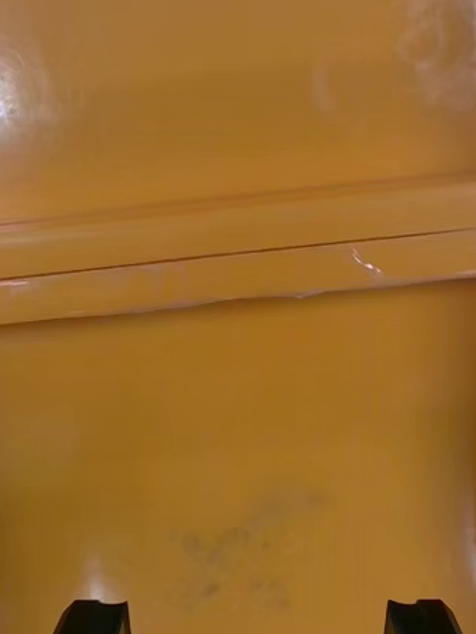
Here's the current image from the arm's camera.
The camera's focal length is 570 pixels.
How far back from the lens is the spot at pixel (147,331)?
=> Roughly 10.5 inches from the viewpoint.
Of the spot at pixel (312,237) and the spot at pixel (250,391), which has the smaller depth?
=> The spot at pixel (312,237), I think.
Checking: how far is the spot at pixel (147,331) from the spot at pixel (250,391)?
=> Approximately 2.2 inches.
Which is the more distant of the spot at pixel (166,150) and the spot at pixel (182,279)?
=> The spot at pixel (166,150) sits farther back.
